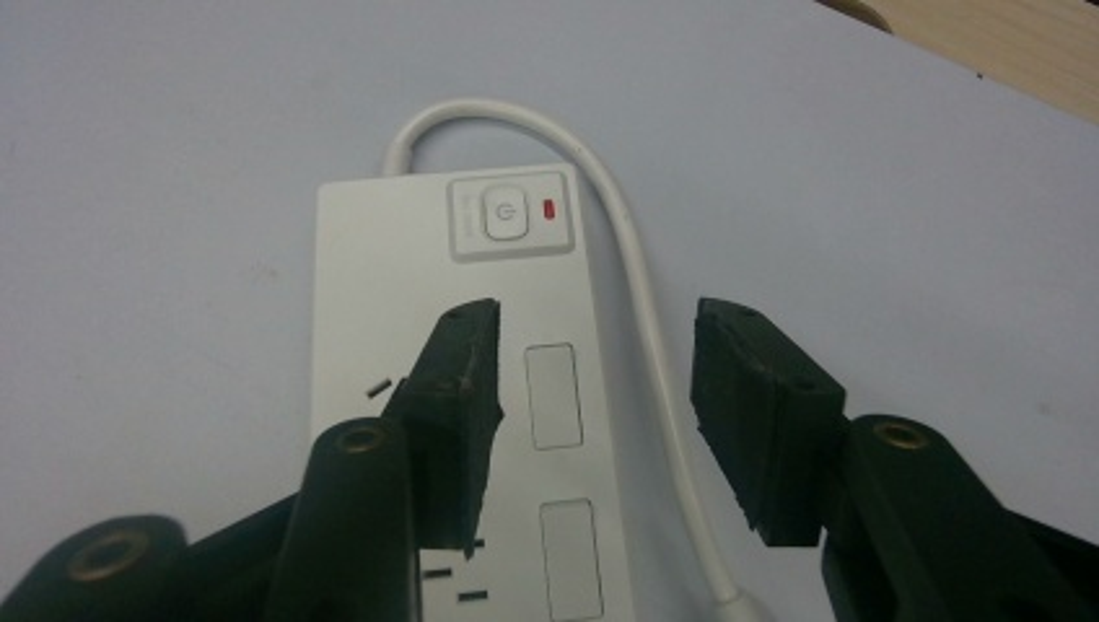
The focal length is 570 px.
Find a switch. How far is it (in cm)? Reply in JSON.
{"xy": [506, 198], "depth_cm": 17.7}
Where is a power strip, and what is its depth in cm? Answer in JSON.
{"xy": [434, 239], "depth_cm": 17.5}
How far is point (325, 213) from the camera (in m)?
0.179
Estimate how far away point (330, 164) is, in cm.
21.1
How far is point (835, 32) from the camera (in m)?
0.231
